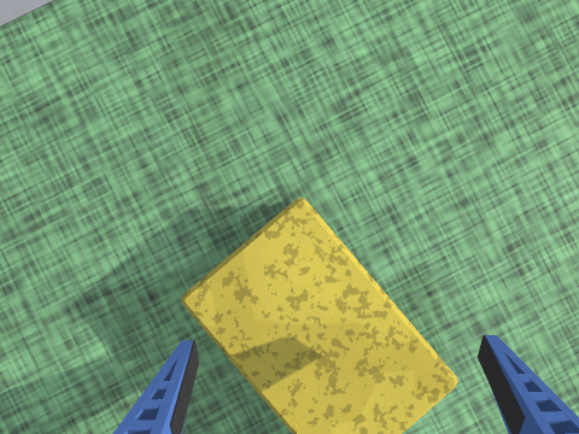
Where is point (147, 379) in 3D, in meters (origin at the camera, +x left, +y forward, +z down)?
(0.066, 0.210, 0.076)

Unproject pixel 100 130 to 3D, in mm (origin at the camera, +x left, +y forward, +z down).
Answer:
(89, 213, -41)

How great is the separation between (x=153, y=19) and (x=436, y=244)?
0.17 m

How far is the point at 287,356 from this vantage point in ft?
0.60

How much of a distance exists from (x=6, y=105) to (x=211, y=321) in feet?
0.47

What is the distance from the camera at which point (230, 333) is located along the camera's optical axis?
0.18 metres

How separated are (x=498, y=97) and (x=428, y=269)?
0.295 ft

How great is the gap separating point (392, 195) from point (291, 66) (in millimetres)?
78

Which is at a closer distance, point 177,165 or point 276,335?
point 276,335

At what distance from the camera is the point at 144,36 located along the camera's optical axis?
21.3 cm

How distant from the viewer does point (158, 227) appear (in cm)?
21.1

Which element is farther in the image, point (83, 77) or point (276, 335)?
point (83, 77)

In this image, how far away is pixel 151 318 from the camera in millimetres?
211

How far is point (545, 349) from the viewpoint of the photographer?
20.6 cm

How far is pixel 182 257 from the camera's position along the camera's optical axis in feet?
0.69

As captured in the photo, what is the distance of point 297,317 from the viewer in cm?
18.2
